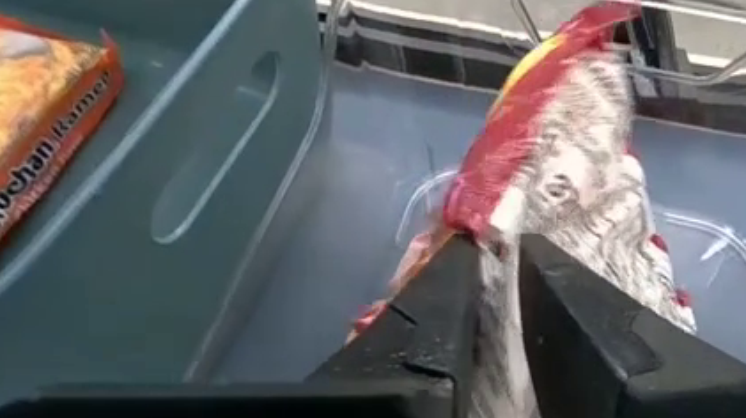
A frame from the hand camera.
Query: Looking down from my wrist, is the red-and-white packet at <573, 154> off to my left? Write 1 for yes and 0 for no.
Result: 0
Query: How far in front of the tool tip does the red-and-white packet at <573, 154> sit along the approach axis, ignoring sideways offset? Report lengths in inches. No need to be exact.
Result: 1 inch
